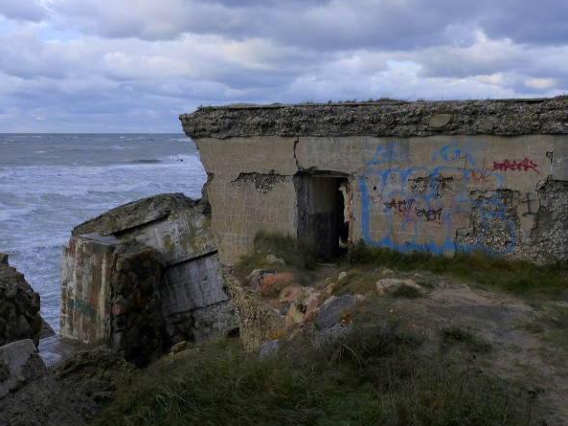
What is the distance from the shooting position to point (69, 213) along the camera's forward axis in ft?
77.1

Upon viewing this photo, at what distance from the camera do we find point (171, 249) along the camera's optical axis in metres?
9.78

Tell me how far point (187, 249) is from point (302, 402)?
5.70 meters

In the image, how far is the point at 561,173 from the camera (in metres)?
8.06

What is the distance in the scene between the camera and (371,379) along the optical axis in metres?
4.71

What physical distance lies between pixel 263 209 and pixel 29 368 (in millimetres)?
5208

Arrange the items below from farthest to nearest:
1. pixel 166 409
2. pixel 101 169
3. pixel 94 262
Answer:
pixel 101 169 → pixel 94 262 → pixel 166 409

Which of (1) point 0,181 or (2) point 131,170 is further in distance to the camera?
(2) point 131,170

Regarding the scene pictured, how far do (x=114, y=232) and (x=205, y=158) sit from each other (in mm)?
1806

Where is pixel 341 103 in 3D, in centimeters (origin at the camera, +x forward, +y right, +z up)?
(921, 83, 158)

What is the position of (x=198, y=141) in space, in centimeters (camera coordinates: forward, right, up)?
(1002, -133, 112)

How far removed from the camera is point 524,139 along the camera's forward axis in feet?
26.8

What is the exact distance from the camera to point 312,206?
973cm

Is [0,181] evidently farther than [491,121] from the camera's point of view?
Yes

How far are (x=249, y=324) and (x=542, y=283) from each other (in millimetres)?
3744

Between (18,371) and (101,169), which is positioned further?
(101,169)

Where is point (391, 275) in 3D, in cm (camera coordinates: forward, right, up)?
(783, 131, -76)

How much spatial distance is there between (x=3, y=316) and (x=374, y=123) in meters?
5.33

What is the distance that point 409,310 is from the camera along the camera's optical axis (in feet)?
20.5

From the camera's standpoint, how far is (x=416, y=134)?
871cm

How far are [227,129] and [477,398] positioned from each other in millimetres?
6534

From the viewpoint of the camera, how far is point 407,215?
8929mm

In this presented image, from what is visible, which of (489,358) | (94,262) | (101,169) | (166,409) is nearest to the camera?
(166,409)
